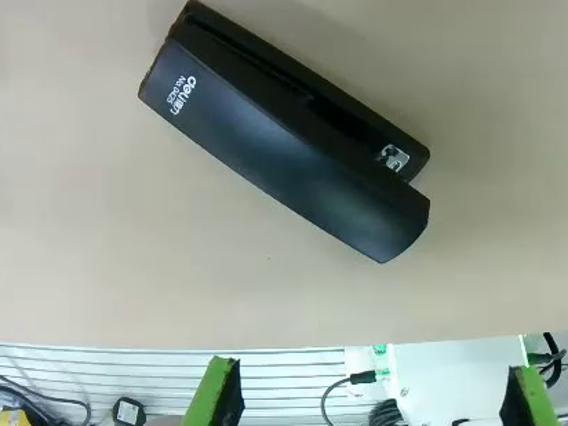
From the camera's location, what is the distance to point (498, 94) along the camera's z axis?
7.39 inches

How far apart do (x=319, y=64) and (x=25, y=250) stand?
0.197 m

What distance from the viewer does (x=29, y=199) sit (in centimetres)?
24.1

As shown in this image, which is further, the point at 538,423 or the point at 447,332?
the point at 447,332

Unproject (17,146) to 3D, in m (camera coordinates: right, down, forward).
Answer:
(-0.131, -0.032, 0.221)

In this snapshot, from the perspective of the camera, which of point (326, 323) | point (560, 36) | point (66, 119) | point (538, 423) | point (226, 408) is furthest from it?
point (326, 323)

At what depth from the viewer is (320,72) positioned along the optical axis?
0.189 m

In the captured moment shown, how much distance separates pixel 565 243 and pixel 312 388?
1.487 feet

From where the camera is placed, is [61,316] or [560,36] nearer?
[560,36]

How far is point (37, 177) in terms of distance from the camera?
0.231 meters

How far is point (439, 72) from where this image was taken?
18.5 cm

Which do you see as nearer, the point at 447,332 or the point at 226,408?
the point at 226,408

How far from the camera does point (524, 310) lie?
27.5cm

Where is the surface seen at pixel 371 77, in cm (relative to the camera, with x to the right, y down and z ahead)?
(3.3, -5.3, 18.9)

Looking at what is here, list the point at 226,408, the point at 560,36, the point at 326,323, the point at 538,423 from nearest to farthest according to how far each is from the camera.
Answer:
the point at 538,423 → the point at 226,408 → the point at 560,36 → the point at 326,323

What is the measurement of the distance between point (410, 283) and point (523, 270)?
64 millimetres

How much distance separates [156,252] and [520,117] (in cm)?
18.8

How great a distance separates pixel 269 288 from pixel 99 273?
0.317 feet

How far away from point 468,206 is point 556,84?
0.072m

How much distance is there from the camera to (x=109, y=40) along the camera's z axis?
0.607ft

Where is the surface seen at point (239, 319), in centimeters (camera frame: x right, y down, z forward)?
(-2.7, 6.1, 28.8)

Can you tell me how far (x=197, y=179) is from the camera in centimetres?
22.6

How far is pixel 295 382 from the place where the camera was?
61.9 centimetres
